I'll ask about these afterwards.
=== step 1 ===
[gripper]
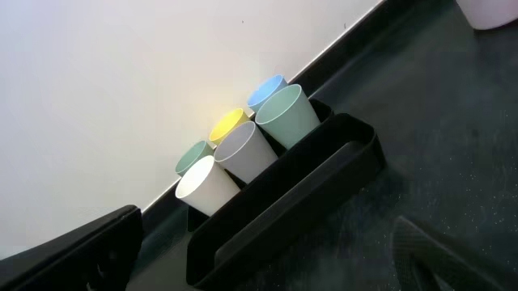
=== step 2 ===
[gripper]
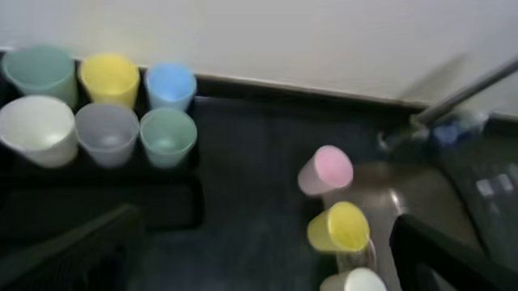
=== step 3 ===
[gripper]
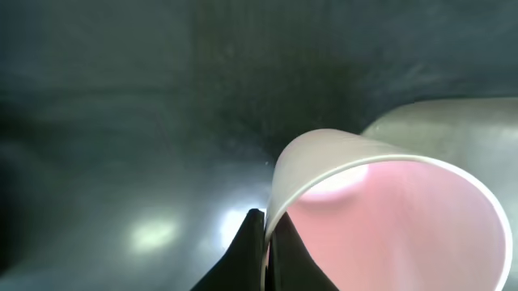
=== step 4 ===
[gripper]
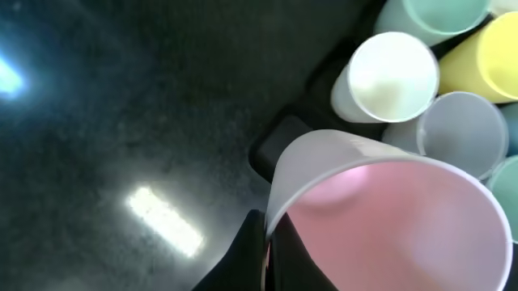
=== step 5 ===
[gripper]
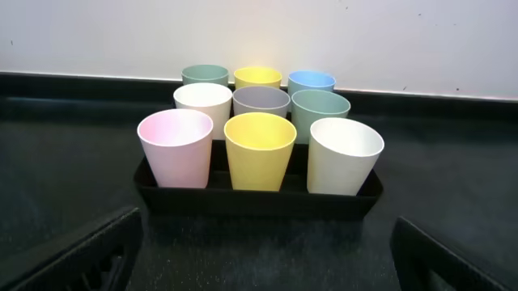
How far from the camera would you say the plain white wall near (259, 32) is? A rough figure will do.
Roughly 460 millimeters.
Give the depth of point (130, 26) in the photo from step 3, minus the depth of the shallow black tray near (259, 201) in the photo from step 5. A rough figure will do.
-66 millimeters.
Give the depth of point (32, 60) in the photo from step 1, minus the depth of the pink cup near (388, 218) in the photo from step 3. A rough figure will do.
291 millimeters.
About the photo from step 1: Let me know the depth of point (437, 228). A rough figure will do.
Roughly 202 millimeters.
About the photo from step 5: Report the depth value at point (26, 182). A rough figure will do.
Roughly 319 millimeters.
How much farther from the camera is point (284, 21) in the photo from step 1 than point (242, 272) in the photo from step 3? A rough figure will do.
420 millimeters.
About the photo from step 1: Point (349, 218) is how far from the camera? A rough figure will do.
Roughly 263 millimeters.
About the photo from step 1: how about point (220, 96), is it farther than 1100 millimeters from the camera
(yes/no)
No.
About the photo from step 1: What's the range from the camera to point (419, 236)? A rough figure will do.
Roughly 74 millimeters.
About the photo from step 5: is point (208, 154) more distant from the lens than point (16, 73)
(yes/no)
No.
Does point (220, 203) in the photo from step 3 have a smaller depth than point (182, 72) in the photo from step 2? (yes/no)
Yes.
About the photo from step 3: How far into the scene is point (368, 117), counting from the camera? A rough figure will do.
Roughly 227 millimeters.
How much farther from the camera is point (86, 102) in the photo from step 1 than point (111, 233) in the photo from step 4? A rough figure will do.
188 millimeters.
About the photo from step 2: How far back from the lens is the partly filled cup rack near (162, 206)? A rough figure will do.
Roughly 409 millimeters.
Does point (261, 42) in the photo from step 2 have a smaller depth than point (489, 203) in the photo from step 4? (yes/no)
No.
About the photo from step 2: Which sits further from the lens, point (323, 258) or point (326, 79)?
Point (326, 79).
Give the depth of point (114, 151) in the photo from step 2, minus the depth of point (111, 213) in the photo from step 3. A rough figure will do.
122 millimeters.
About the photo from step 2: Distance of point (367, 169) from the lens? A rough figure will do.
Roughly 617 millimeters.
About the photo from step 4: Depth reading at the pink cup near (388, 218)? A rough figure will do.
Roughly 134 millimeters.
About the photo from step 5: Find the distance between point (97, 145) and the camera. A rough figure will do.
Roughly 393 millimeters.
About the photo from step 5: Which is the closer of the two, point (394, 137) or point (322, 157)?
Point (322, 157).
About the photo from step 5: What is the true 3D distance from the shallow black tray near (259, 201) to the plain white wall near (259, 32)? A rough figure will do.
Roughly 318 millimeters.
